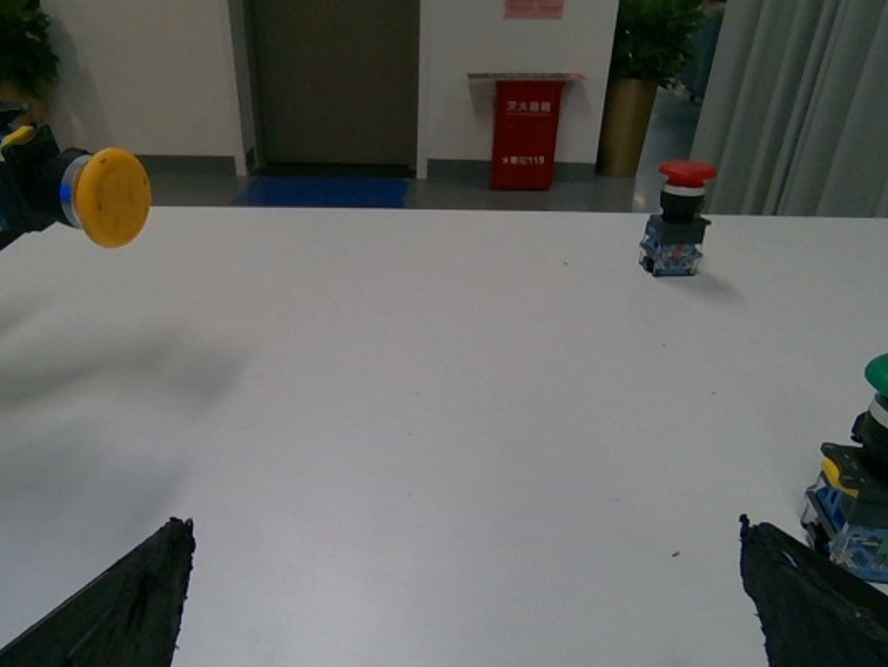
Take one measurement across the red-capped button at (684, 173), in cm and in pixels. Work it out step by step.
Physical span ≈ 3.5 cm
Edge pixels: (662, 173), (715, 173)
Span in the image = 715 - 662 = 53 px
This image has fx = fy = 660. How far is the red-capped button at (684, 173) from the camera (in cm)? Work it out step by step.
Distance from the camera = focal length · physical span / span in the image = 660 · 3.5 / 53 = 43.6 cm
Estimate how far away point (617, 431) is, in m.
0.308
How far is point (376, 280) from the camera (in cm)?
46.9
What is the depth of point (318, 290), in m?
0.454
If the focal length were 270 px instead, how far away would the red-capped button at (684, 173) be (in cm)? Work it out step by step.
Distance from the camera = focal length · physical span / span in the image = 270 · 3.5 / 53 = 17.8 cm
